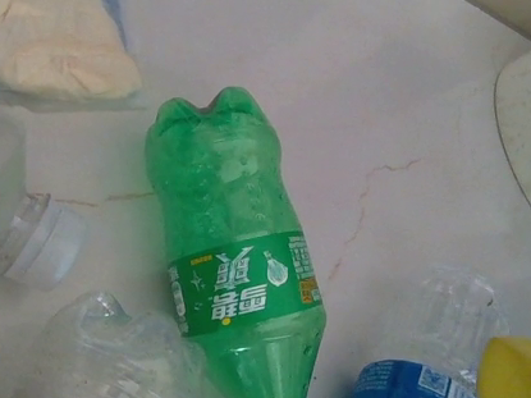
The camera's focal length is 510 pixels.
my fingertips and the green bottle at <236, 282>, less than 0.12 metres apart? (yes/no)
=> yes
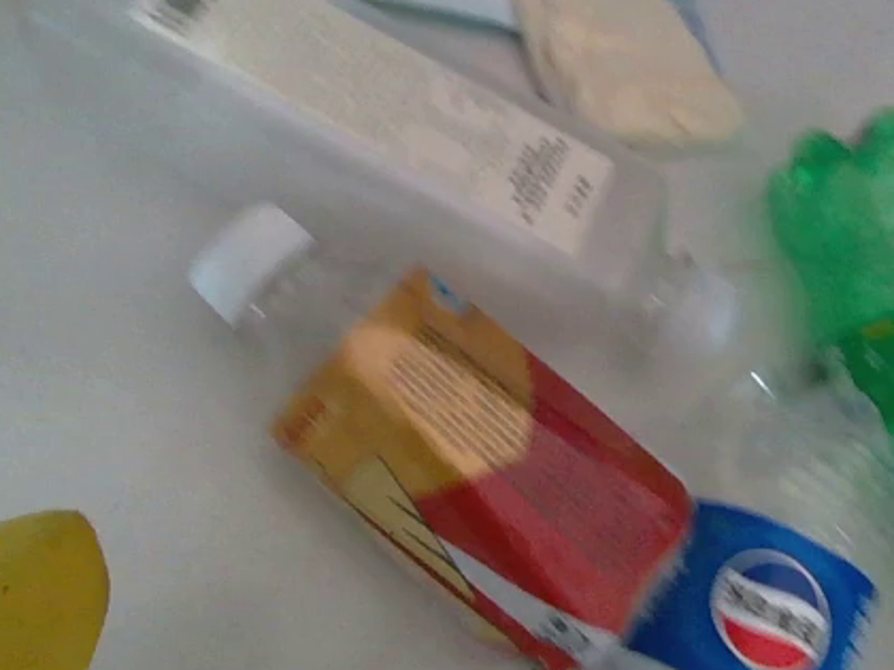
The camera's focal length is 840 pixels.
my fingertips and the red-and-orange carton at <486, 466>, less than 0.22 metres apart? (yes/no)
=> yes
